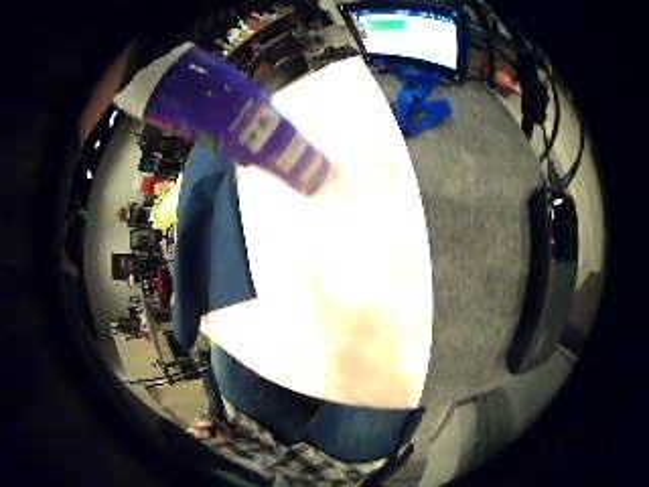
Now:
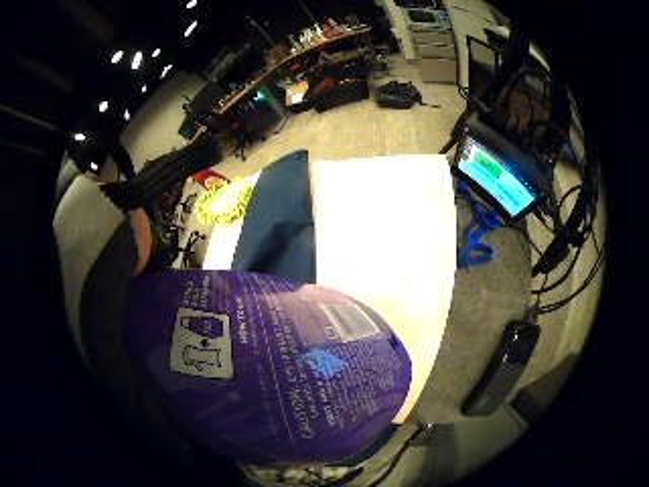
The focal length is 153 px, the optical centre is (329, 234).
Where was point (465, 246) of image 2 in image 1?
[404, 109]
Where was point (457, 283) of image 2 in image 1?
[418, 153]
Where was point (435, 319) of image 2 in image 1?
[402, 214]
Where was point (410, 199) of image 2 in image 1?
[322, 97]
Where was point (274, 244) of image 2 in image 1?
[200, 206]
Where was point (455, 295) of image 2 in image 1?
[422, 172]
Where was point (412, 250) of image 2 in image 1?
[335, 138]
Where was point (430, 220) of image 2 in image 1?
[349, 101]
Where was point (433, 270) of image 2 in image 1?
[369, 148]
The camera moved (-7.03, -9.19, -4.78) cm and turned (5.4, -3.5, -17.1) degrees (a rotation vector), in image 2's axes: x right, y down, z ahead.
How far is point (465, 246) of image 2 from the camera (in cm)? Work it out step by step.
Match in image 1: (404, 109)
Lens distortion: too large to triangulate
Estimated depth ≈ 15.1 cm
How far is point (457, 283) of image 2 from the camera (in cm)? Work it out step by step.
Match in image 1: (418, 153)
Lens distortion: too large to triangulate
Estimated depth ≈ 15.3 cm
